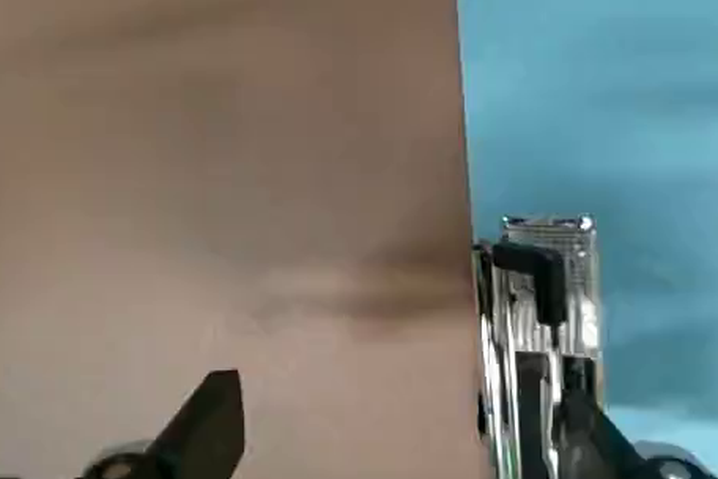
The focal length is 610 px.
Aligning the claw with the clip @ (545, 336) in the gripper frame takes 35 mm right and 15 mm up.
